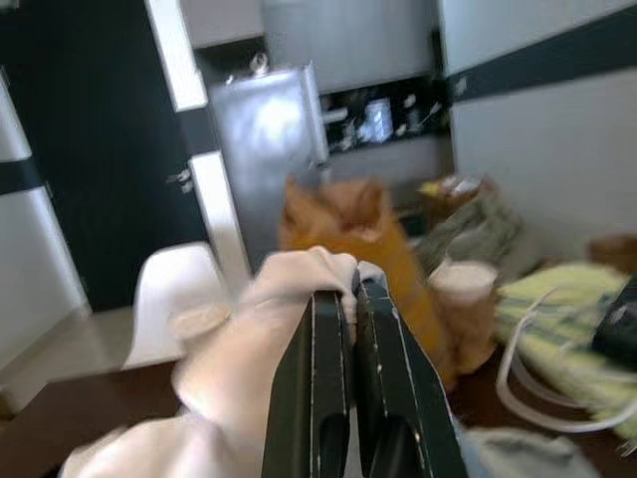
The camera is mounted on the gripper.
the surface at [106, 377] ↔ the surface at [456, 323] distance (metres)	0.66
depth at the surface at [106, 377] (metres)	0.78
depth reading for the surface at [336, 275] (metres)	0.10
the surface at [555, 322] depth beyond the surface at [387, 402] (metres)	0.50
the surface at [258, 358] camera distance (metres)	0.10
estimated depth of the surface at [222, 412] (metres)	0.10
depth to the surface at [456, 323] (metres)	0.55
